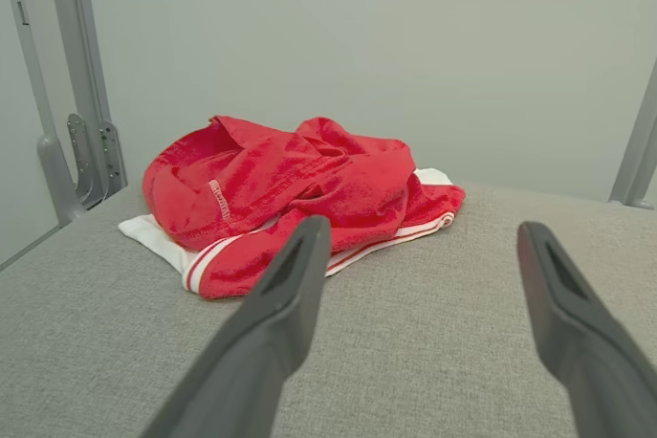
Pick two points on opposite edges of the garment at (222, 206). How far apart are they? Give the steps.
Actual size ≈ 24.1 cm
Edge pixels: (120, 230), (413, 164)
Size in pixels = sqrt((413 - 120)^2 + (230 - 164)^2) = 300 px
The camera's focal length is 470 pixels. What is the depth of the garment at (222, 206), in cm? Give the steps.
Distance = focal length * actual size / size in pixels = 470 * 24.1 / 300 = 37.8 cm
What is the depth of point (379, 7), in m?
0.719
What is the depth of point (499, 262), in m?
0.365
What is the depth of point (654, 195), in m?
0.808
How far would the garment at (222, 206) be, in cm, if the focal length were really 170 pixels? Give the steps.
Distance = focal length * actual size / size in pixels = 170 * 24.1 / 300 = 13.7 cm
